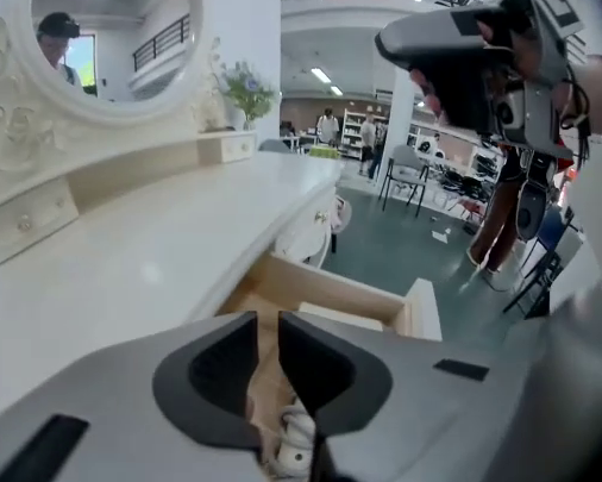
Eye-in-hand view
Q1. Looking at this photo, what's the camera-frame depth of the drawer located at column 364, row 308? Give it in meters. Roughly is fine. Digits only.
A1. 0.24

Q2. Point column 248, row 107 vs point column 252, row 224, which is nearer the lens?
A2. point column 252, row 224

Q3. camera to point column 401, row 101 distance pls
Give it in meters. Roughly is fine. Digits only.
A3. 1.99

